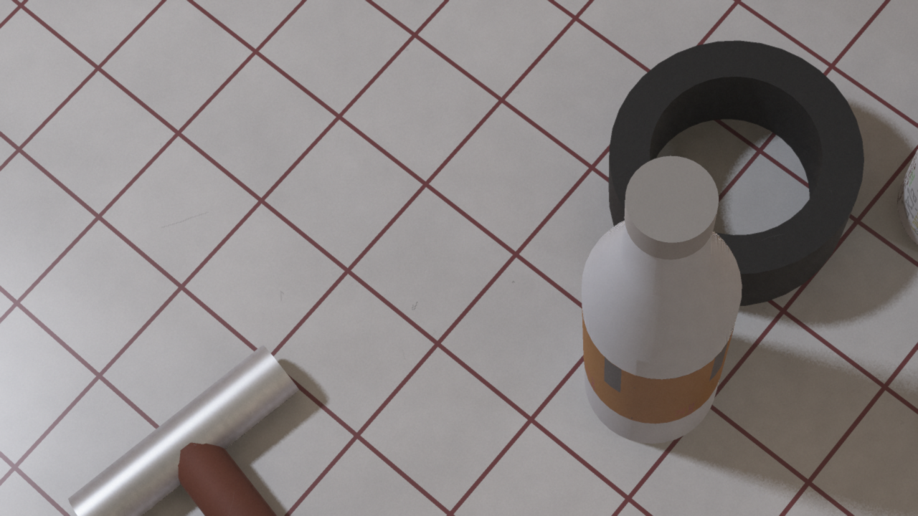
Operator: Seen from the camera, which is farther off, the bottle located at (659, 305) or the spot at pixel (55, 511)?
Robot: the spot at pixel (55, 511)
Operator: Distance of the spot at pixel (209, 425) from camera < 50 cm?
Robot: no
Operator: What distance separates the spot at pixel (799, 120) from the camera? (Unit: centimetres)
Robot: 74.9 cm
Operator: What's the depth to the spot at pixel (663, 106)? (Unit: centimetres)
Robot: 74.0 cm
Operator: how far between the spot at pixel (209, 425) and the bottle located at (659, 305)
(Unit: centimetres)
Robot: 24.3 cm
Operator: Please determine how far apart the spot at pixel (695, 123) and the spot at pixel (799, 120) are. (Unit: centimetres)
Robot: 5.6 cm
